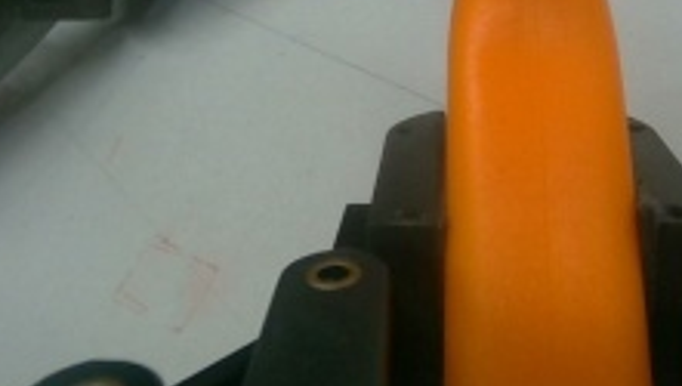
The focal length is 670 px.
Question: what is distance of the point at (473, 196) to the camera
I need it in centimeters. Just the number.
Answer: 7.8

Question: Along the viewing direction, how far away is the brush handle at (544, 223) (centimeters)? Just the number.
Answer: 7.4

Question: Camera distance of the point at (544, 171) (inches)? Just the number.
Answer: 3.0

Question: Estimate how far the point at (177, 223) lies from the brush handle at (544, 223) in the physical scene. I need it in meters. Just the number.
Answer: 0.208

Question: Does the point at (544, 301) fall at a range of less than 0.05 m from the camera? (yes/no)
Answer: no

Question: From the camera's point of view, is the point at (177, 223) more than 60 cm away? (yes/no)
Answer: no

